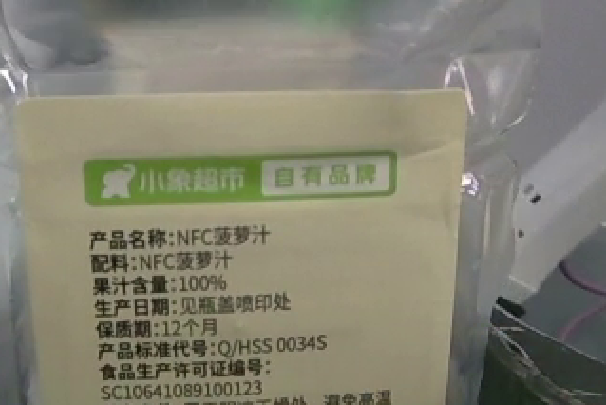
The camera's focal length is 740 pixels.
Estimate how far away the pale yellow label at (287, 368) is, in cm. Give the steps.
Physical size ≈ 5.3 cm
Opposite edges: (38, 368), (447, 368)
Apparent size = 447 - 38 = 409 px
Distance from the camera = focal length * physical size / apparent size = 740 * 5.3 / 409 = 9.6 cm
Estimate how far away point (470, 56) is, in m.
0.10
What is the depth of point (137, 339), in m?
0.09
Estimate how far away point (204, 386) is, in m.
0.09
